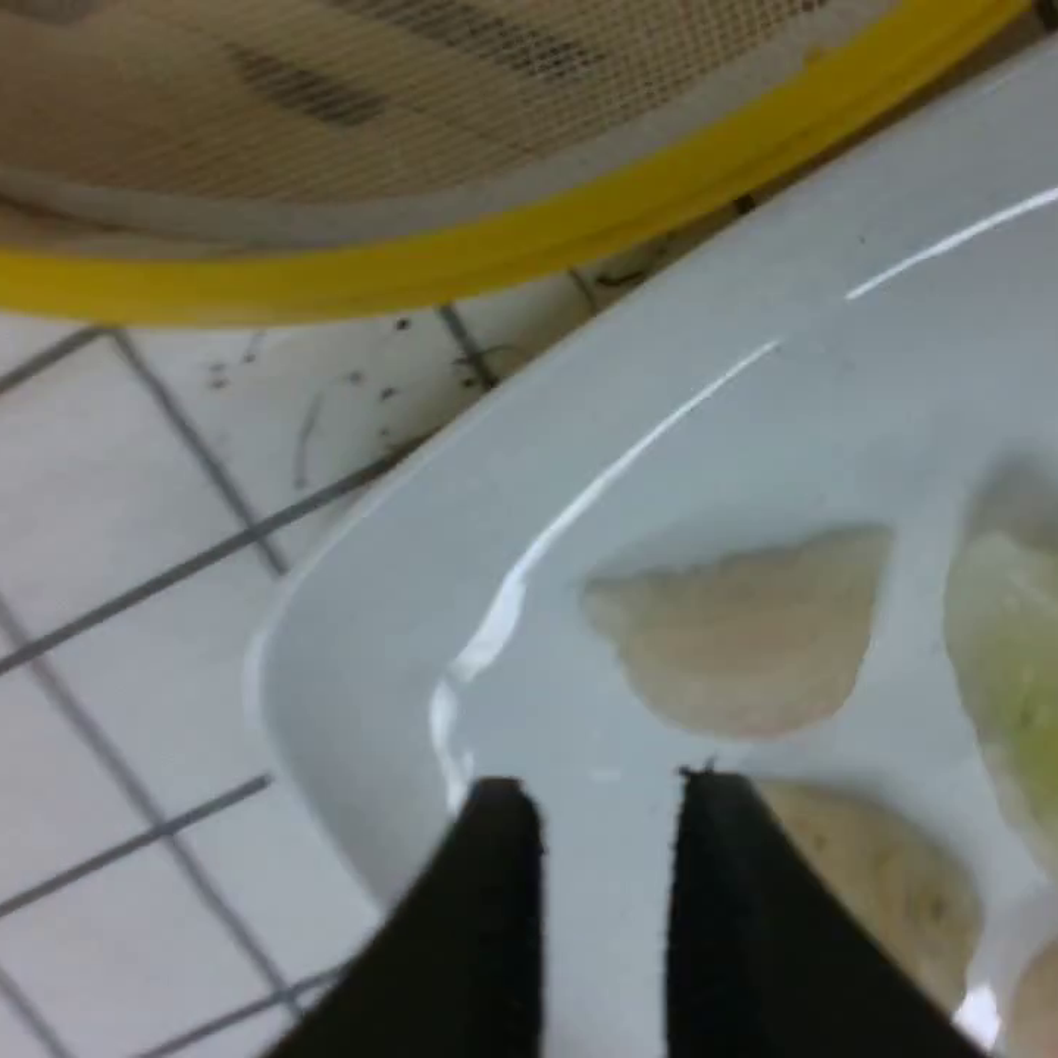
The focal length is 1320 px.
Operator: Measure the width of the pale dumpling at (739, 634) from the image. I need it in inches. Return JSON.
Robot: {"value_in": 1.5}
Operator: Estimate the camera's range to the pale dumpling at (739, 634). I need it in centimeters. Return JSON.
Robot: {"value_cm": 20.2}
